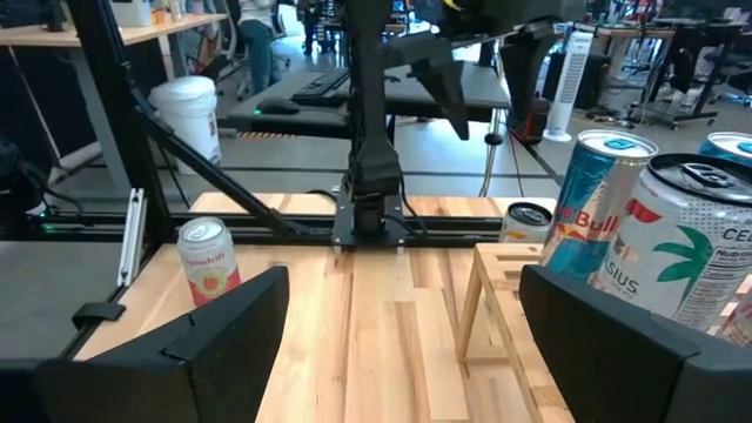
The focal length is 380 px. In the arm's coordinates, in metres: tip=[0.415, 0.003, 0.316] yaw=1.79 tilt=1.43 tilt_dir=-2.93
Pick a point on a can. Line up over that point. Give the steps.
Can: at (205, 240)
Where the gripper would land: below the picture
Error right in the picture ≈ -0.213 m
Error up in the picture ≈ 0.311 m
Picture right, in the arm's axes = (cos(yaw), sin(yaw)) = (cos(1.79), sin(1.79)) = (-0.217, 0.976)
Picture up, in the arm's axes = (-sin(yaw), cos(yaw)) = (-0.976, -0.217)
Move = error right × picture right + error up × picture up = -0.213 × (-0.217, 0.976) + 0.311 × (-0.976, -0.217) = (-0.257, -0.275) m
New position = tip + move = (0.415, 0.003) + (-0.257, -0.275) = (0.158, -0.272) m
Distance to move = √((-0.257)² + (-0.275)²) = 0.376 m
Lined up to begin with (within 0.02 m)? 0.376 ≥ 0.02, so no
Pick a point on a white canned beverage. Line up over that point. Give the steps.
White canned beverage: at (677, 263)
Where the gripper would land: below the picture
Error right in the picture ≈ 0.134 m
Error up in the picture ≈ 0.058 m
Picture right, in the arm's axes = (cos(yaw), sin(yaw)) = (cos(1.79), sin(1.79)) = (-0.217, 0.976)
Picture up, in the arm's axes = (-sin(yaw), cos(yaw)) = (-0.976, -0.217)
Move = error right × picture right + error up × picture up = 0.134 × (-0.217, 0.976) + 0.058 × (-0.976, -0.217) = (-0.086, 0.118) m
New position = tip + move = (0.415, 0.003) + (-0.086, 0.118) = (0.329, 0.121) m
Distance to move = √((-0.086)² + 0.118²) = 0.146 m
Lined up to begin with (within 0.02 m)? 0.146 ≥ 0.02, so no
